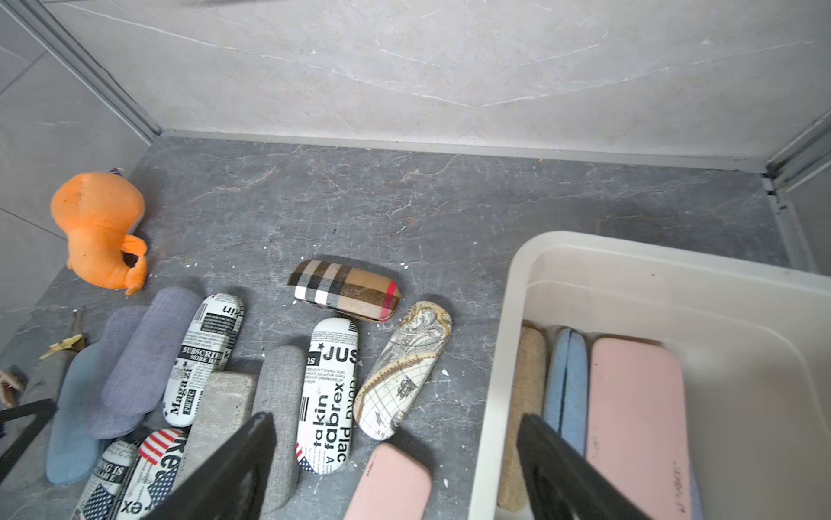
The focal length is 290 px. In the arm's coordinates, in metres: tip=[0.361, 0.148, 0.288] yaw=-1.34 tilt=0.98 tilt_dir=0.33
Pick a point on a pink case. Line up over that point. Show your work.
Pink case: pixel (635, 427)
Where the gripper would land: (433, 432)
Gap right in the image ≈ 0.178 m
Gap up in the image ≈ 0.004 m
Image right, in the arm's axes = (cos(yaw), sin(yaw)) = (cos(-1.34), sin(-1.34)) = (0.229, -0.973)
Image up, in the arm's axes = (-sin(yaw), cos(yaw)) = (0.973, 0.229)
Move = gap right × image right + gap up × image up = 0.178 × (0.229, -0.973) + 0.004 × (0.973, 0.229) = (0.045, -0.172) m
New position = tip + move = (0.361, 0.148) + (0.045, -0.172) = (0.406, -0.024) m
Distance to move = √(0.045² + (-0.172)²) = 0.178 m
Lined up to begin with (within 0.02 m)? 0.178 ≥ 0.02, so no
